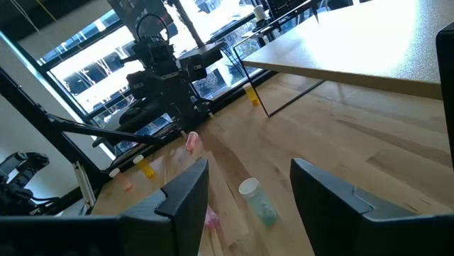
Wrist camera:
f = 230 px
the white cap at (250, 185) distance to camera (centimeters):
28.6
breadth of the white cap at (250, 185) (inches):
1.0
